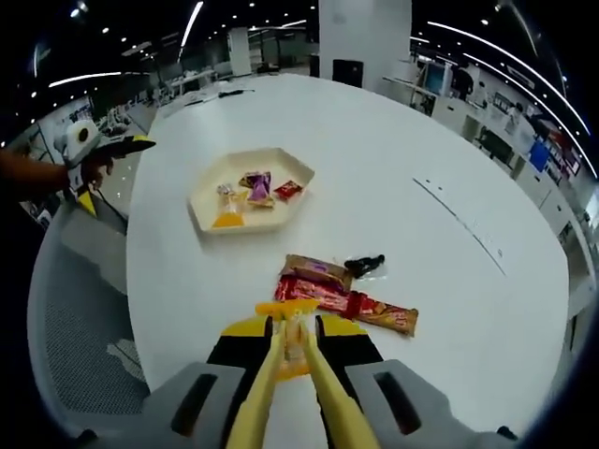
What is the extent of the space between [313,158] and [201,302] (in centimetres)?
34.3

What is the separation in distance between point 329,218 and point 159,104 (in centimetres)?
671.7

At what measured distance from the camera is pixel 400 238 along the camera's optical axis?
26.9 cm

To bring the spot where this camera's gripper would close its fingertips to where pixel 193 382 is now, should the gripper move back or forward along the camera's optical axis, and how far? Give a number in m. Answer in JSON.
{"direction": "back", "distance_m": 0.083}

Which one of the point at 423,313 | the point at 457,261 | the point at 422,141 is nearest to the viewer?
the point at 423,313

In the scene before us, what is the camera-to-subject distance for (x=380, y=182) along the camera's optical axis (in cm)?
35.0

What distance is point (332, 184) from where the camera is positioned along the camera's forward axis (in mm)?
346

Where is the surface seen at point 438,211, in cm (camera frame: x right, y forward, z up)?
(26.9, 30.2, 3.3)

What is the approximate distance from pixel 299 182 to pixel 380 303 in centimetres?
23.4

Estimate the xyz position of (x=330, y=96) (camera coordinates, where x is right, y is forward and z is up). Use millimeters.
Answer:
(160, 750, 609)

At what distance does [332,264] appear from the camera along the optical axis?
234mm

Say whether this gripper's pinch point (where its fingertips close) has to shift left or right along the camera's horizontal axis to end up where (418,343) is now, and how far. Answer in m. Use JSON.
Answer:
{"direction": "right", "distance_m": 0.136}

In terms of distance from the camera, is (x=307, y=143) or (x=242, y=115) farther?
(x=242, y=115)

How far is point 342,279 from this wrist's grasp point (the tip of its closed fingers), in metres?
0.10

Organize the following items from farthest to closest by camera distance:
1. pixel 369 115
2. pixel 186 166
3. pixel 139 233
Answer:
pixel 369 115, pixel 186 166, pixel 139 233

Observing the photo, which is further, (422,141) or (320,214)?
(422,141)

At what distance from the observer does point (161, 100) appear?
13.249ft

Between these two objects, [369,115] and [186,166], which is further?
[369,115]

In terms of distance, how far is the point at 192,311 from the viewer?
210 mm

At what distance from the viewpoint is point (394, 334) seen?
0.19 metres

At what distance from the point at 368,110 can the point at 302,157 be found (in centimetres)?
46.7

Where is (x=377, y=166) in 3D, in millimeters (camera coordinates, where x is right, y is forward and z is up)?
(176, 386, 137)

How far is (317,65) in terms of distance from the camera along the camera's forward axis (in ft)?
8.11

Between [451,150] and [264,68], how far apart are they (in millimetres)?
6398

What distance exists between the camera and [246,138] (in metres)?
0.48

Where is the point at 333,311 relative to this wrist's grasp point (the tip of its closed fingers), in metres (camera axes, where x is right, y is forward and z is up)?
(0.030, 0.076, -0.035)

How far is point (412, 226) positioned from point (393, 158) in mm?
213
